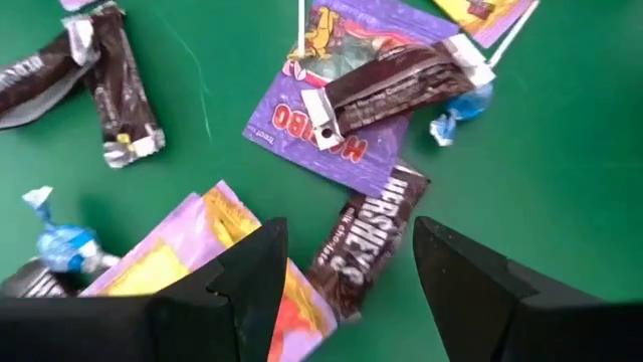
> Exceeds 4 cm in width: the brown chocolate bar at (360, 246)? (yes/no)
No
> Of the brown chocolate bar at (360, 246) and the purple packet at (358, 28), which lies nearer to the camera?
brown chocolate bar
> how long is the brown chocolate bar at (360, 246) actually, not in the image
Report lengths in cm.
6.6
